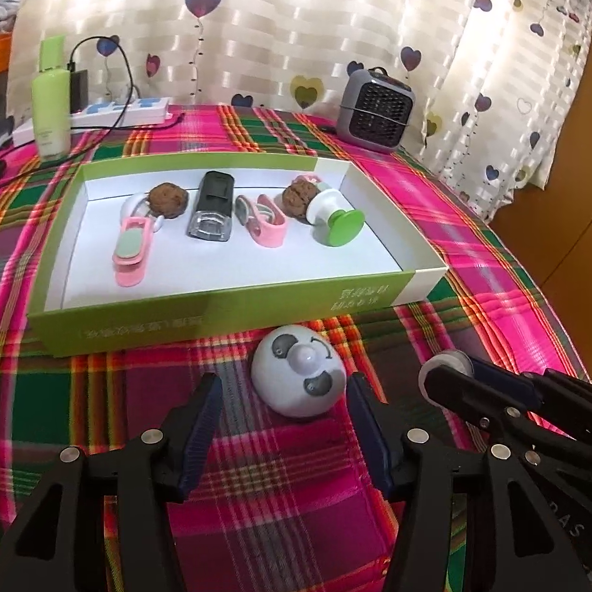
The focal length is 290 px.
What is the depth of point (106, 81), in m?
0.351
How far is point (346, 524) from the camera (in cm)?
10.1
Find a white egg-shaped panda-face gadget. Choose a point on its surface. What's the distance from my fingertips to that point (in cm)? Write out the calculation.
Where the fingertips would meet: pixel (283, 380), depth: about 13.1 cm
White egg-shaped panda-face gadget: pixel (298, 370), depth: about 12.5 cm
Forward = object depth - fingertip depth = 12.5 - 13.1 = -0.6 cm
Right of the fingertips: about 0.7 cm
Down from the fingertips: about -0.6 cm
Total distance = sqrt(forward^2 + right^2 + down^2) = sqrt((-0.6)^2 + 0.7^2 + (-0.6)^2) = 1.1 cm
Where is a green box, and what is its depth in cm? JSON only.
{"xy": [116, 314], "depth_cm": 10.7}
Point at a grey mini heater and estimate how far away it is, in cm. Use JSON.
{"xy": [377, 104], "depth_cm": 35.5}
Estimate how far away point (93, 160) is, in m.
0.237
